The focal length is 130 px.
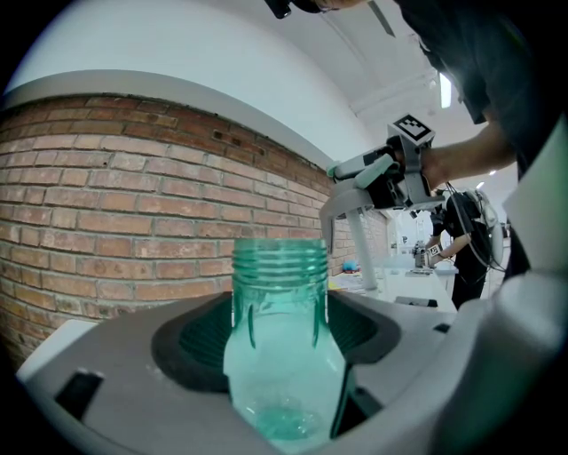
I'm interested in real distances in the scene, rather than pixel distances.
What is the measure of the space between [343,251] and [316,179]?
55.6 cm

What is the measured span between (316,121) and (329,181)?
0.408 m

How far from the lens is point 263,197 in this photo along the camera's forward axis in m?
0.524

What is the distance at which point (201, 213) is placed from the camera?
1.216 feet

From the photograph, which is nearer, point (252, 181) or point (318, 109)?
point (252, 181)

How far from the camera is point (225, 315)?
0.235 ft

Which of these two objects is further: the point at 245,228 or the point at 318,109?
the point at 318,109

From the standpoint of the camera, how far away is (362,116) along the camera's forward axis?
5.680 ft

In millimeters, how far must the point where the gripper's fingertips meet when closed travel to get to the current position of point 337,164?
214

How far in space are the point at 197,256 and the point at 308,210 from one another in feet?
1.803

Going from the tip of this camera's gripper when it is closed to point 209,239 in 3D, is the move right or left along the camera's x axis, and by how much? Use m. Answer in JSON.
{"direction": "left", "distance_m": 0.231}

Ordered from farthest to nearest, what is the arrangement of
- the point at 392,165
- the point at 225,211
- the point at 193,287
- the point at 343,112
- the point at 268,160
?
1. the point at 343,112
2. the point at 268,160
3. the point at 225,211
4. the point at 193,287
5. the point at 392,165

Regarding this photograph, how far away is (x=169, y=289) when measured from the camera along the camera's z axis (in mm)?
286

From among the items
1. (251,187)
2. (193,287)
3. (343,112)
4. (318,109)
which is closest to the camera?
(193,287)

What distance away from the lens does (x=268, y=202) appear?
0.538 metres

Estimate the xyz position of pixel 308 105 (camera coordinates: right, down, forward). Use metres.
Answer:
(0.141, -0.692, 0.588)

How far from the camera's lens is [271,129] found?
464 mm

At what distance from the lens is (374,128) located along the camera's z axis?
1909 mm

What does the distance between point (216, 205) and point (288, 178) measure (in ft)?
1.230

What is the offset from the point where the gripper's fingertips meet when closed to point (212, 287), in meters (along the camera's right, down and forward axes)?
(-0.224, 0.126, 0.256)

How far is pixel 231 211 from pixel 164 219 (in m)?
0.205

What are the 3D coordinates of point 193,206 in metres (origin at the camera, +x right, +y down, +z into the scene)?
(-0.269, -0.067, 0.355)

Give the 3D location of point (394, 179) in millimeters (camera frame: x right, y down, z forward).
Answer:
(190, -84, 184)

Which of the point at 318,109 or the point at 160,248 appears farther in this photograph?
the point at 318,109

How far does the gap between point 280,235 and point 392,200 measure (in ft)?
1.391

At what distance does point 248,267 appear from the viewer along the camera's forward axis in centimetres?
6.9

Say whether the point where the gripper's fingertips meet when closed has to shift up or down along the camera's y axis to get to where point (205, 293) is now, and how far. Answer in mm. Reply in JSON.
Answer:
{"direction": "down", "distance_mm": 141}
